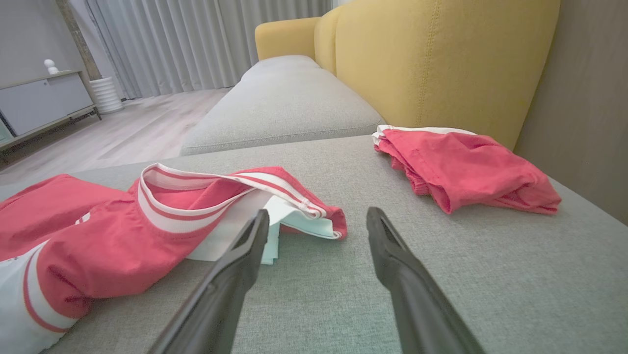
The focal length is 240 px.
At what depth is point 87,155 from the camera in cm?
160.6

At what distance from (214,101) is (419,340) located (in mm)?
3058

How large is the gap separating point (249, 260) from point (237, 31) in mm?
3831

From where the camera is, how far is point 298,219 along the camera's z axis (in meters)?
0.19

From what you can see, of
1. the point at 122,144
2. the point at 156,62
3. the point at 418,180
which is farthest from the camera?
the point at 156,62

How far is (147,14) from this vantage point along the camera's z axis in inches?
113.42

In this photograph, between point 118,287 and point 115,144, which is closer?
point 118,287

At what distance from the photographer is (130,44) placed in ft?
9.90

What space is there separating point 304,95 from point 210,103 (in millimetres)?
2171

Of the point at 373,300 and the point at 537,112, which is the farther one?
the point at 537,112

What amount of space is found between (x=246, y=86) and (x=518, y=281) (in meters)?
1.18

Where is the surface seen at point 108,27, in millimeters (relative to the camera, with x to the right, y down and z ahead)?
(-2591, -2124, 2885)

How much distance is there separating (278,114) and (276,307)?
561mm

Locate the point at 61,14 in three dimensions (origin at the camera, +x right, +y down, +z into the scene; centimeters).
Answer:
(-263.3, -188.6, 229.9)

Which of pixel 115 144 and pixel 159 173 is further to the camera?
pixel 115 144

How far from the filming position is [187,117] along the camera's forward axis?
2.18 metres

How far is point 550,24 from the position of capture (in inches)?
17.99

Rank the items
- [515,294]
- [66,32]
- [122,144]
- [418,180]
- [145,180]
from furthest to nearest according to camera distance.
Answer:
[66,32] → [122,144] → [418,180] → [145,180] → [515,294]

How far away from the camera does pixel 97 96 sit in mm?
2562

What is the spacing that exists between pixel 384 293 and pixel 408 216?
0.09 metres

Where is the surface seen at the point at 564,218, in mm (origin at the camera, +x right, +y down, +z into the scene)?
(244, 21, 226)

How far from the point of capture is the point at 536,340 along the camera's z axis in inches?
5.60

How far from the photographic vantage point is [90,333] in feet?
0.53
